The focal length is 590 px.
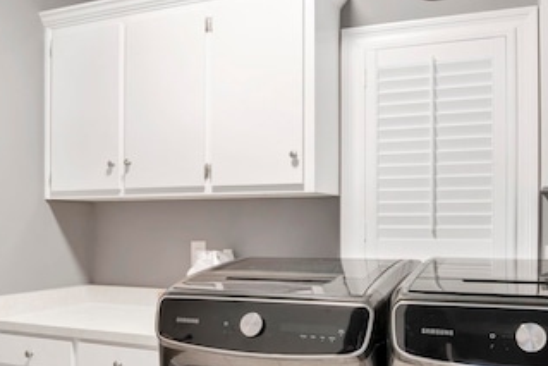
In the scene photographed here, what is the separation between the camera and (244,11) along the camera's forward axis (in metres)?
2.40

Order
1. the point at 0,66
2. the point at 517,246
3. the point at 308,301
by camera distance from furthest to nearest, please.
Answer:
the point at 0,66 > the point at 517,246 > the point at 308,301

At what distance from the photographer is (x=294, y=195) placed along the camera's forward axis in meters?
2.35

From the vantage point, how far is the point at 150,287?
290 cm

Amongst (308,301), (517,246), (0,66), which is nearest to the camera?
(308,301)

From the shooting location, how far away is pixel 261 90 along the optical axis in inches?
92.7

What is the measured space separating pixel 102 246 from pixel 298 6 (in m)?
1.60

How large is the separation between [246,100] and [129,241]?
1.07 m

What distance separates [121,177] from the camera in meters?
2.62

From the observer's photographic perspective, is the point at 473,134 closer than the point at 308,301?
No

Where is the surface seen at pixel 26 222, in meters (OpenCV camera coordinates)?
(-1.14, 0.19, 2.70)

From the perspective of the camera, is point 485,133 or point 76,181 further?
point 76,181

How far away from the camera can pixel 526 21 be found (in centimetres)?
227

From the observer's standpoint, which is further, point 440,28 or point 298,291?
point 440,28

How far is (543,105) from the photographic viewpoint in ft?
6.37

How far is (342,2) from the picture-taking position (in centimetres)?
256

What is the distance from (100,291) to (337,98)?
5.05 feet

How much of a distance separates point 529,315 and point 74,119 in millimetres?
2188

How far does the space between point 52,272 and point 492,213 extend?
2023 millimetres

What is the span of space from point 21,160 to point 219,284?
4.77ft

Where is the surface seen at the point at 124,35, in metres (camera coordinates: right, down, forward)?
(-0.66, -0.65, 2.65)

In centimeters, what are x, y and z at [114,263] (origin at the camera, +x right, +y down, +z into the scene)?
(-83, 42, 301)

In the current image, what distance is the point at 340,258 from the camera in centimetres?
239
